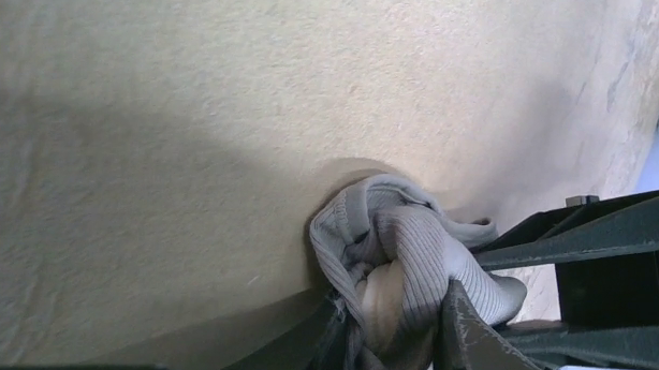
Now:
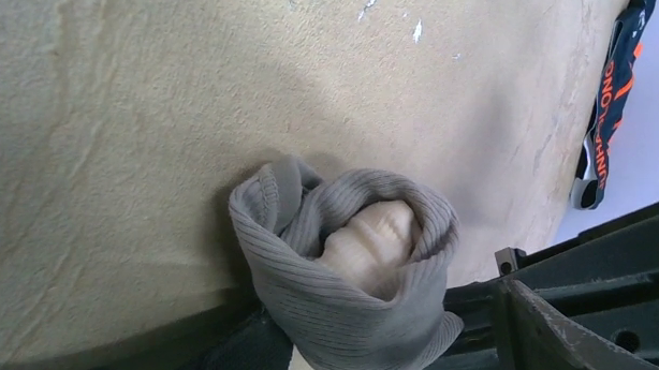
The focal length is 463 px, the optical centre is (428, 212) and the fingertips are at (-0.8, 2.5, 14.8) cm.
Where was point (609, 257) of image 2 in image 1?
out of view
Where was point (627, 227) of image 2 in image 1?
out of view
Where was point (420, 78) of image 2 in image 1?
[443, 26]
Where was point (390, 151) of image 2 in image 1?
[416, 114]
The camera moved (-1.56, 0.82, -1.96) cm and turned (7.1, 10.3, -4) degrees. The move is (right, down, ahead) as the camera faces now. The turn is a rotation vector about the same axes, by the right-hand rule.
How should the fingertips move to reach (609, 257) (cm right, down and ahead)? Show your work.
Match in image 1: out of view, so can't triangulate
Estimated depth ≈ 16.8 cm
Right of the camera = (x - centre x) × depth / focal length = (609 - 428) × 16.8 / 463 = 6.6 cm
Down from the camera = (y - centre y) × depth / focal length = (257 - 212) × 16.8 / 463 = 1.6 cm
Offset = (right, down, depth) - fingertips = (6.6, 1.6, 16.8) - (-0.8, 2.5, 14.8) = (7.4, -0.9, 2.0) cm
If I closed now, would that point be between the fingertips? no
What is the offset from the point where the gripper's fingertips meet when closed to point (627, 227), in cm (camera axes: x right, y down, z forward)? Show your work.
Match in image 1: out of view, so can't triangulate
Estimated depth ≈ 17.2 cm
Right of the camera = (x - centre x) × depth / focal length = (627 - 428) × 17.2 / 463 = 7.4 cm
Down from the camera = (y - centre y) × depth / focal length = (227 - 212) × 17.2 / 463 = 0.6 cm
Offset = (right, down, depth) - fingertips = (7.4, 0.6, 17.2) - (-0.8, 2.5, 14.8) = (8.2, -1.9, 2.4) cm
If I closed now, would that point be between the fingertips? no
